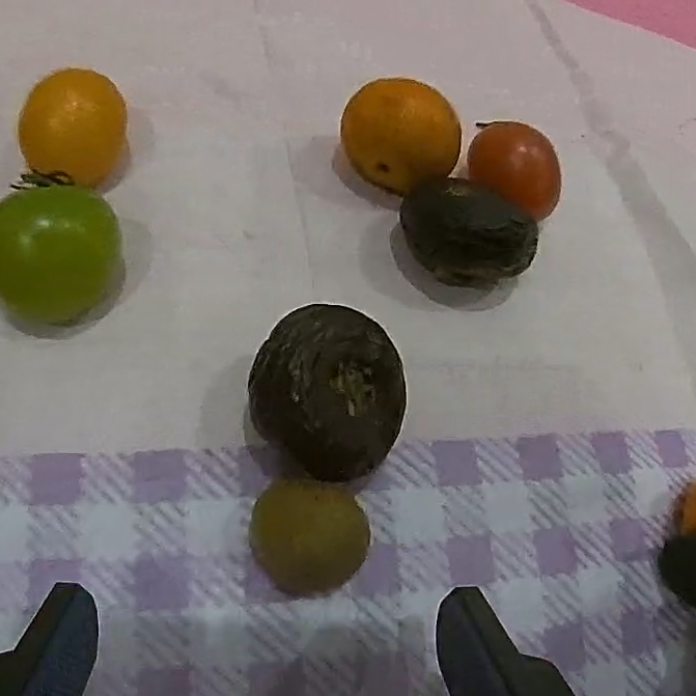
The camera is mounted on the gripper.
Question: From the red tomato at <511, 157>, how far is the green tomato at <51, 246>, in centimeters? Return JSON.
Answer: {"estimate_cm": 13.5}

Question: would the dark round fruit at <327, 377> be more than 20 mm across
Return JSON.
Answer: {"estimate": true}

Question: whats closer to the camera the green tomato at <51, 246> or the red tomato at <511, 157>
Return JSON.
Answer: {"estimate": "green tomato"}

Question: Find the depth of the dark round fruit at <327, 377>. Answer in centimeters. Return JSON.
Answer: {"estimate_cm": 13.5}

